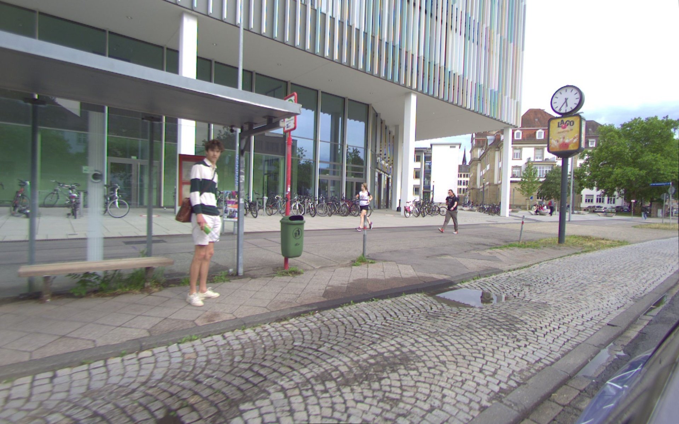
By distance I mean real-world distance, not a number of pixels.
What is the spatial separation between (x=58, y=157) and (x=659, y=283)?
2032cm

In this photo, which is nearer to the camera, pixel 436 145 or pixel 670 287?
pixel 670 287

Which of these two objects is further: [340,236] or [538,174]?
[538,174]

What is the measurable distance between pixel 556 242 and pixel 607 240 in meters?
3.03

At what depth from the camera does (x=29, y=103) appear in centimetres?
406

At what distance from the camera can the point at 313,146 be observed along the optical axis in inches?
938

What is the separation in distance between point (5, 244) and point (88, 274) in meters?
4.40

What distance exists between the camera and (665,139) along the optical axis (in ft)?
184

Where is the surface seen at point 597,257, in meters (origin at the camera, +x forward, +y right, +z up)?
(9.85, 7.37, -1.33)

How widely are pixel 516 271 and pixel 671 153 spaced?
70.0 meters

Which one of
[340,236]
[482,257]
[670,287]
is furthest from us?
[340,236]

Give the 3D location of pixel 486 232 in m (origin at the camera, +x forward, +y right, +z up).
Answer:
(15.01, 6.47, -1.00)

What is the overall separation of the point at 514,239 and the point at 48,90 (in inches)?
536

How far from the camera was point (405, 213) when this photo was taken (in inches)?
924

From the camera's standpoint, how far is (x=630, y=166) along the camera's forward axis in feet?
182

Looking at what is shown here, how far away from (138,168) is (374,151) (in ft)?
83.6

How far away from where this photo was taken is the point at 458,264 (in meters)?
7.61

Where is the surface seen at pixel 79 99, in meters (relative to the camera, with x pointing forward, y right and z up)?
(4.43, -3.23, 1.32)

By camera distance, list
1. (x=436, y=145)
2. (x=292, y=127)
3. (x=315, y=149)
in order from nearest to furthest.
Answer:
(x=292, y=127), (x=315, y=149), (x=436, y=145)

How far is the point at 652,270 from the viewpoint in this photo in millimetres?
8145

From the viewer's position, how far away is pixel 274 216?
16.5 meters

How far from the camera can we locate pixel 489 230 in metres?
15.8
